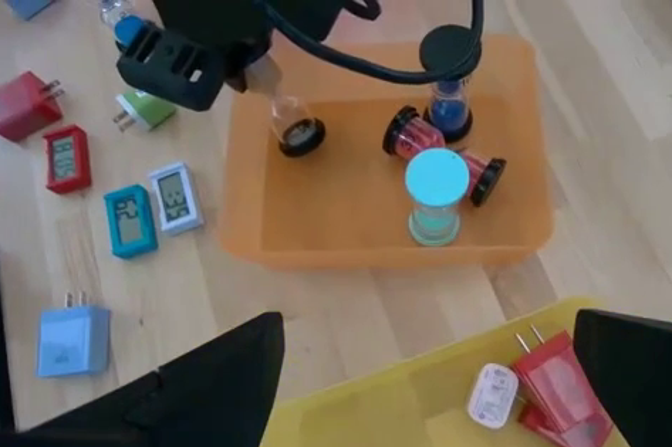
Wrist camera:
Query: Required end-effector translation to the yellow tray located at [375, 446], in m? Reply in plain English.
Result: The end effector reaches the yellow tray located at [375, 446] with its fingertips after moving 0.022 m to the left, 0.213 m down and 0.190 m forward.
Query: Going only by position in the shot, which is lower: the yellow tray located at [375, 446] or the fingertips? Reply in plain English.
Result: In the shot, the yellow tray located at [375, 446] appears lower than the fingertips.
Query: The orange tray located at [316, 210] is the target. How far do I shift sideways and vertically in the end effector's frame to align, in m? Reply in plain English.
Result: In the gripper's own frame, pointing the fingers straight at the orange tray located at [316, 210] calls for a shift of 0.079 m to the left and 0.056 m down.
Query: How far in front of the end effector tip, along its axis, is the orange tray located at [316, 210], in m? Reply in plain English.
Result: The approach depth from the fingertips to the orange tray located at [316, 210] is about 0.315 m.
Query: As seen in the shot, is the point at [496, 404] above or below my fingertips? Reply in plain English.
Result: The point at [496, 404] appears below the fingertips in the shot.
